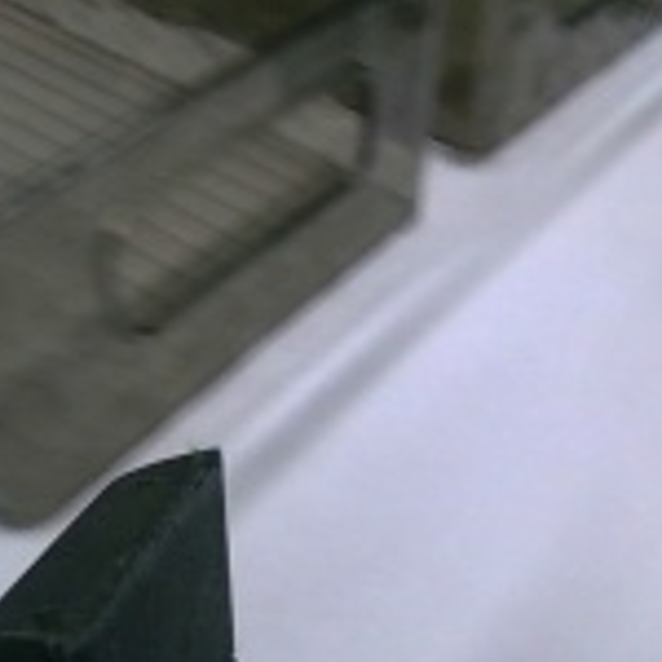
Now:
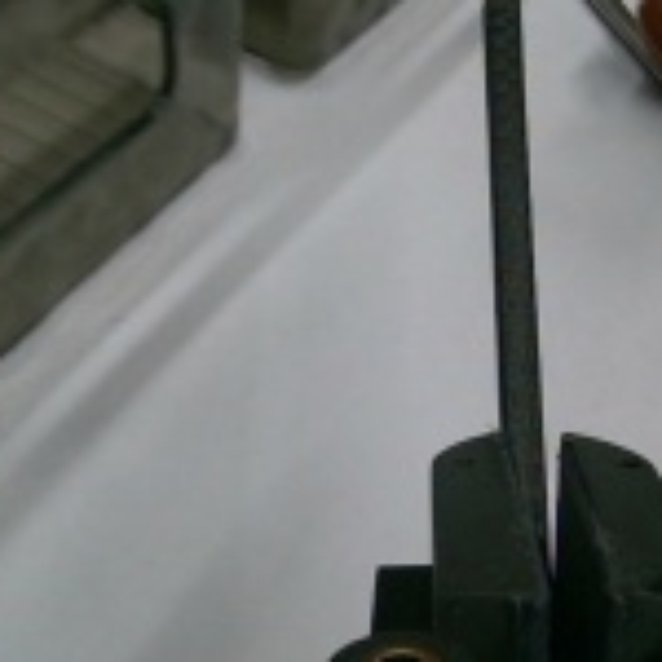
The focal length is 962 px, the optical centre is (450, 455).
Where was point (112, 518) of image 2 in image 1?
[291, 541]
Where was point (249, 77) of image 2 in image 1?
[431, 158]
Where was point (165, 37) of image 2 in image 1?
[363, 119]
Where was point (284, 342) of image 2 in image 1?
[455, 392]
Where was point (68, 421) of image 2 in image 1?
[257, 453]
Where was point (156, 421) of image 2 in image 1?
[335, 457]
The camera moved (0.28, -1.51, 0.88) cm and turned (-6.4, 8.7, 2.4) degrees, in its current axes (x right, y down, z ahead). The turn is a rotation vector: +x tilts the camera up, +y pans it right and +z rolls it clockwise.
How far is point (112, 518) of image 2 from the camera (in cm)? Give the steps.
Match in image 1: (291, 541)
Lens distortion: small
Without the rotation = (291, 541) rotated by (6.4, -8.7, -2.4) degrees = (138, 444)
Shift in y = 444 - 518 = -74 px
Pixels from centre = 444 - 455 = -11 px
Depth = (focal length * move down - pixels from centre * move ahead) / shift = (962 * (-1.51) - (-11) * 0.88) / (-74) = (-1452.62 - (-9.68)) / (-74) = -1442.94 / (-74) = 19.5 cm
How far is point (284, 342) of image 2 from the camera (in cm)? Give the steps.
Match in image 1: (455, 392)
Lens distortion: small
Without the rotation = (455, 392) rotated by (6.4, -8.7, -2.4) degrees = (302, 284)
Shift in y = 284 - 342 = -58 px
Pixels from centre = 284 - 455 = -171 px
Depth = (focal length * move down - pixels from centre * move ahead) / shift = (962 * (-1.51) - (-171) * 0.88) / (-58) = (-1452.62 - (-150.48)) / (-58) = -1302.14 / (-58) = 22.5 cm
